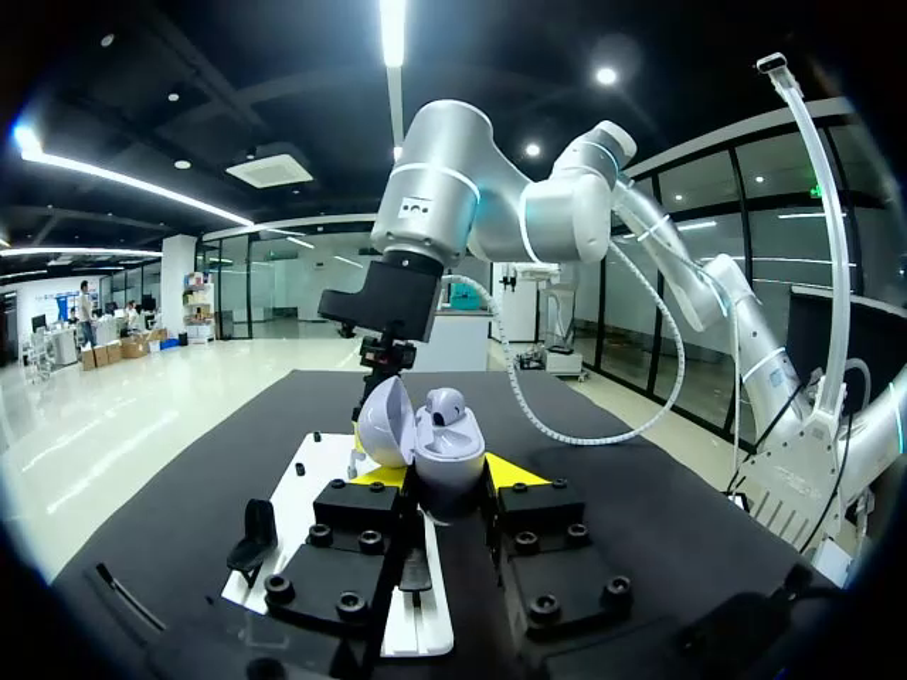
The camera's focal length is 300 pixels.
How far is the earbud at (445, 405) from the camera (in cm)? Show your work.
Real span: about 1.5 cm
Edges: (445, 388), (445, 425)
Apparent span = 425 - 388 = 37 px
Distance = focal length * real span / apparent span = 300 * 1.5 / 37 = 12.2 cm
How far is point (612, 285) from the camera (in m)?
3.15
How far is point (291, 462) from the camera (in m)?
0.30
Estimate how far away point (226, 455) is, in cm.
28.1
